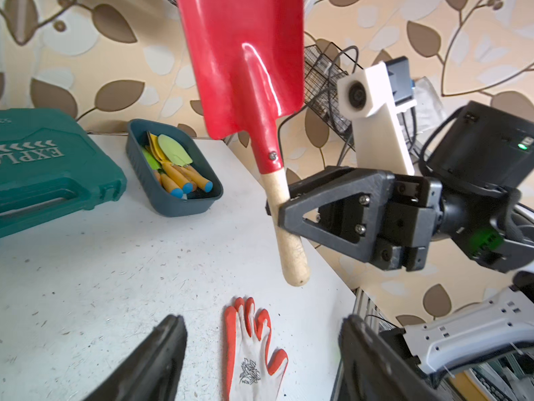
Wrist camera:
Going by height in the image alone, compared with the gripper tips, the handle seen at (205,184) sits higher.
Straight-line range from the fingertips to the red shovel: 14.9 centimeters.
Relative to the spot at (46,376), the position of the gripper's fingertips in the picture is higher.
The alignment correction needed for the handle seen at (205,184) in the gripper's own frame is 13.1 centimeters to the left and 11.5 centimeters down.
